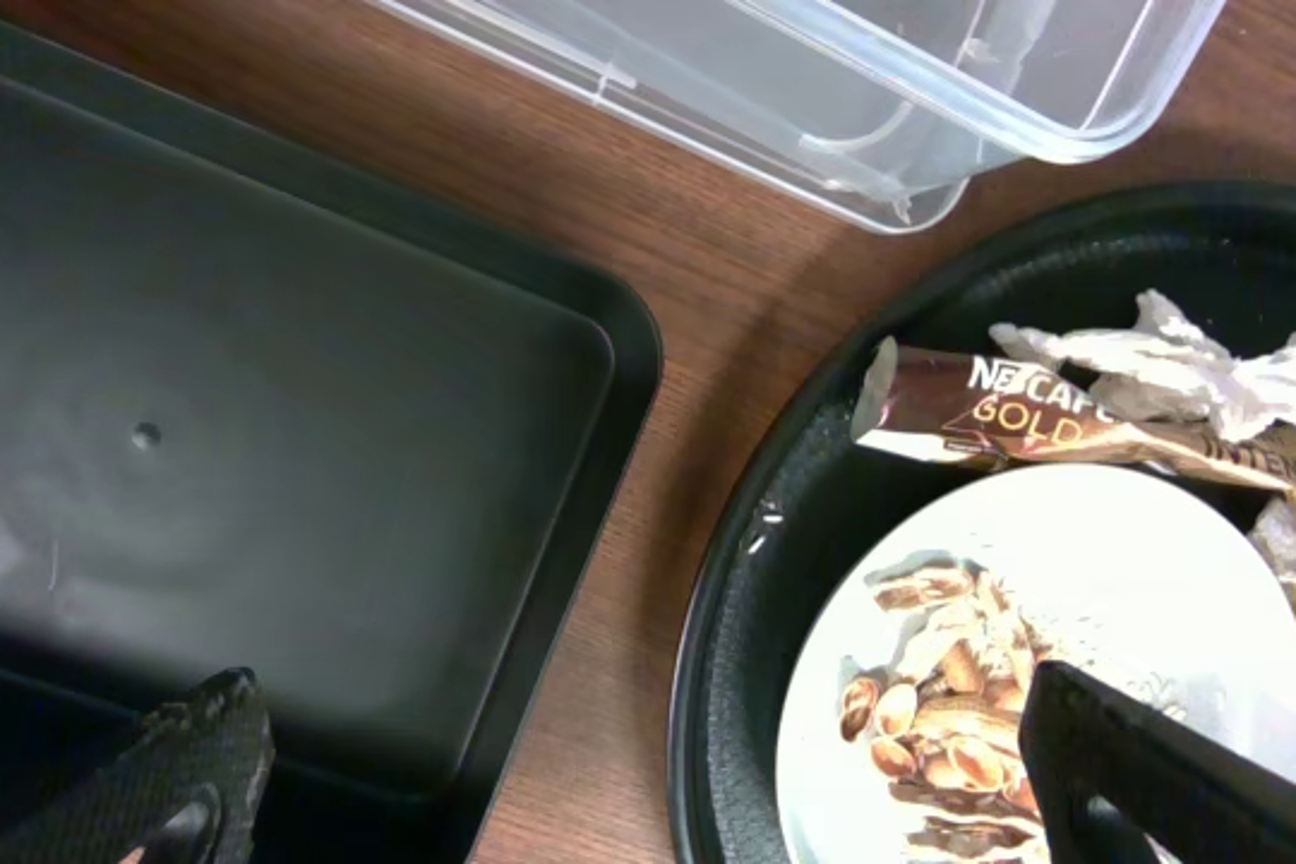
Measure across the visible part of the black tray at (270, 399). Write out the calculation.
Real span ≈ 19.2 cm
Edges: (54, 751), (294, 146)
Span in the image = √((294 - 54)² + (751 - 146)²) = 651 px
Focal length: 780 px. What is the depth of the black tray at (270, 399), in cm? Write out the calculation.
Distance from the camera = focal length · real span / span in the image = 780 · 19.2 / 651 = 23.0 cm
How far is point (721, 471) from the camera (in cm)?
26.0
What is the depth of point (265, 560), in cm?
24.2
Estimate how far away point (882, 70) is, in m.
0.152
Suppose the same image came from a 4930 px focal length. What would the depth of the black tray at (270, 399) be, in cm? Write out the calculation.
Distance from the camera = focal length · real span / span in the image = 4930 · 19.2 / 651 = 145.4 cm
